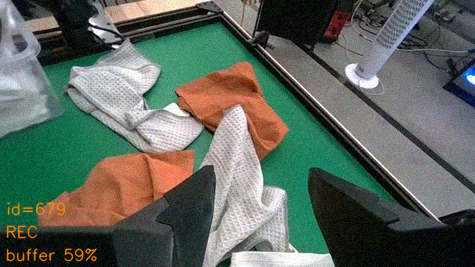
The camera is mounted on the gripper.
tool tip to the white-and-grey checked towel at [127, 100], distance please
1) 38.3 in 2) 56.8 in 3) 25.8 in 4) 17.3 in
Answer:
4
